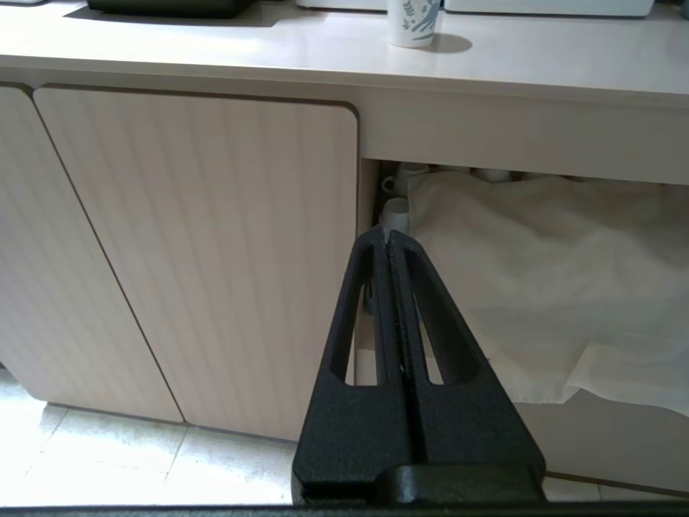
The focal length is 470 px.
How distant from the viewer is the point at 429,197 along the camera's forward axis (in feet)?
2.743

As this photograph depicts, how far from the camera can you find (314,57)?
0.533 m

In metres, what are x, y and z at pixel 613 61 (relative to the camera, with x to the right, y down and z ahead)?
(0.305, -0.223, 0.527)

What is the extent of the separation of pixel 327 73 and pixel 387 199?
414mm

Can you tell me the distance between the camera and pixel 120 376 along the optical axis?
3.356 ft

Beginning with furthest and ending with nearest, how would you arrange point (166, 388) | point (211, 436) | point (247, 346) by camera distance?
1. point (211, 436)
2. point (166, 388)
3. point (247, 346)

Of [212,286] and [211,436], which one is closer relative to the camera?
[212,286]

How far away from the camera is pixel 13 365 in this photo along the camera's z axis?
3.517 ft

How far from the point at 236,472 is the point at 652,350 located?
88.9 centimetres

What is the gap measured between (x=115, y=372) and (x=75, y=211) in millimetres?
453

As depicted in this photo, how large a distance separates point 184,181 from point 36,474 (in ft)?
2.988

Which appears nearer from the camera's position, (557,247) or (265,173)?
(265,173)

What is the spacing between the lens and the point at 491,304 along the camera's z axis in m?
0.809

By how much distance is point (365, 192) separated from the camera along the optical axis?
655 mm

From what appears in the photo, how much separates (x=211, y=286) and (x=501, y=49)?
54.0 centimetres

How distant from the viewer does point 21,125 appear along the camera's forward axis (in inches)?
24.04

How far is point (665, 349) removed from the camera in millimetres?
765

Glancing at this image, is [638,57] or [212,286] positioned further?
[212,286]

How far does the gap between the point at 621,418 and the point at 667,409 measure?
0.241 feet

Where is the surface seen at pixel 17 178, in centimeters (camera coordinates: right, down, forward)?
(-47.4, -11.6, 67.7)

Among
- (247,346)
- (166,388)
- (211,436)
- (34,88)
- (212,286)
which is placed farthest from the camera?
(211,436)

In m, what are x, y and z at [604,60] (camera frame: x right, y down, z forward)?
(0.297, -0.226, 0.531)

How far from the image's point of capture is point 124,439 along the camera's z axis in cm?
112.9
